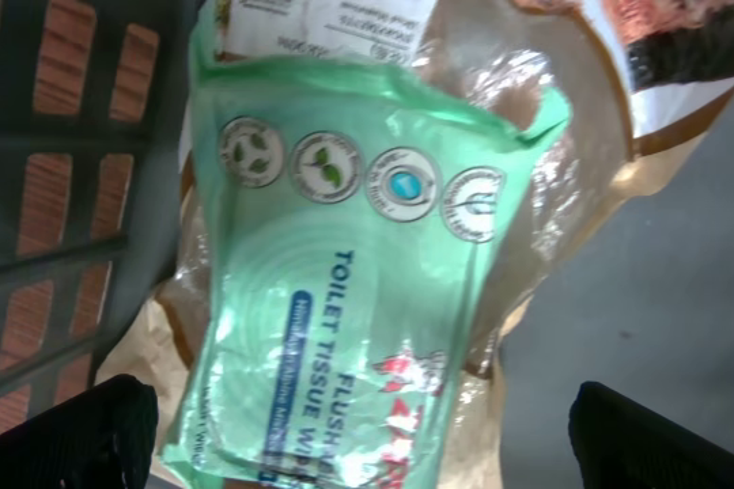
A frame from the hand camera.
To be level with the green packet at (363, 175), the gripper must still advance 12 mm.
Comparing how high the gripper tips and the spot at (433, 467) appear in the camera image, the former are higher.
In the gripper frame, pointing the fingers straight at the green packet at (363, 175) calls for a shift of 2 mm right and 47 mm up.
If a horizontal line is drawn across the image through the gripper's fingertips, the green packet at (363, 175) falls above it.
